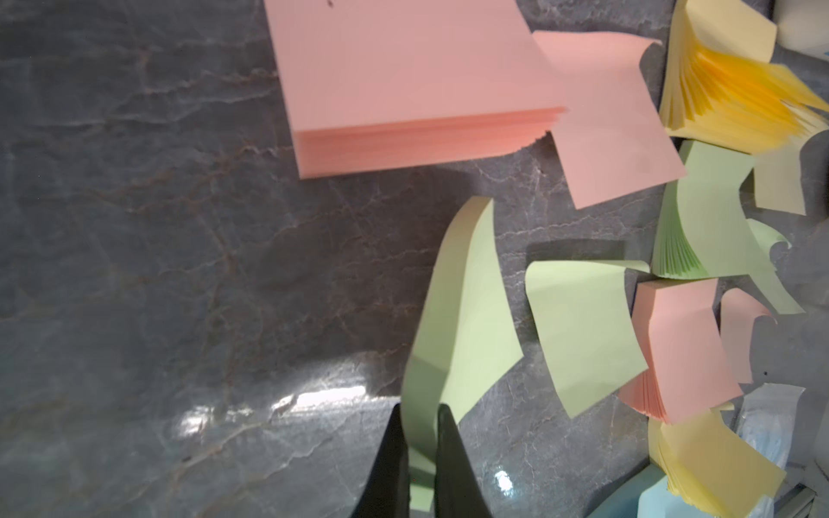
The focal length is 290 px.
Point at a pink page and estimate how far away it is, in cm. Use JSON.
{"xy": [617, 152], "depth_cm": 12.9}
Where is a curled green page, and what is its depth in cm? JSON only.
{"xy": [709, 243], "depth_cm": 16.9}
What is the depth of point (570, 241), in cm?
14.5
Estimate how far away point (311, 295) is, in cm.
10.0
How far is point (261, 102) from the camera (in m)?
0.085
